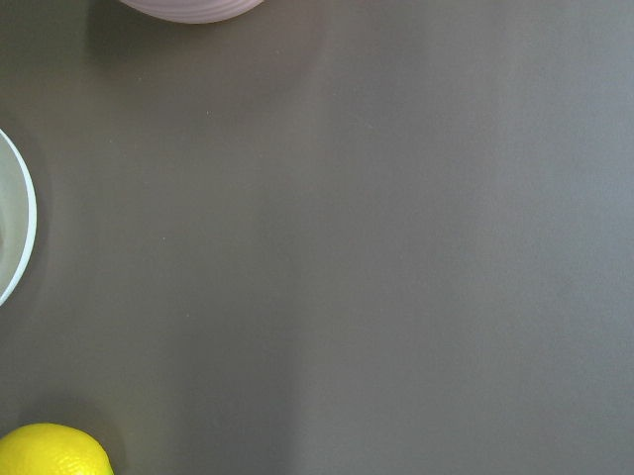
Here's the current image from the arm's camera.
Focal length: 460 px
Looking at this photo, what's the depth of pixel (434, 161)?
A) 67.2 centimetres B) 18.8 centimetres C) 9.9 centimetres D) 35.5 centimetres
D)
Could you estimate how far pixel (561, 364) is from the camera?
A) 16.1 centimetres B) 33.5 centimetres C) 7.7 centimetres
B)
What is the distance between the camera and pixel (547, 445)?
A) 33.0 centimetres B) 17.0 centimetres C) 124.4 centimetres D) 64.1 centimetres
A)
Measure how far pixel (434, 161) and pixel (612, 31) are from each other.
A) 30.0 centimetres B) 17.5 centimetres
B)
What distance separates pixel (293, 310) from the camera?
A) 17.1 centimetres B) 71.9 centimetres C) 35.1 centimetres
C)
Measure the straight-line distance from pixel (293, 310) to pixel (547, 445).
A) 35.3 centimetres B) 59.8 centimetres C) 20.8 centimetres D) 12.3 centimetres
C)
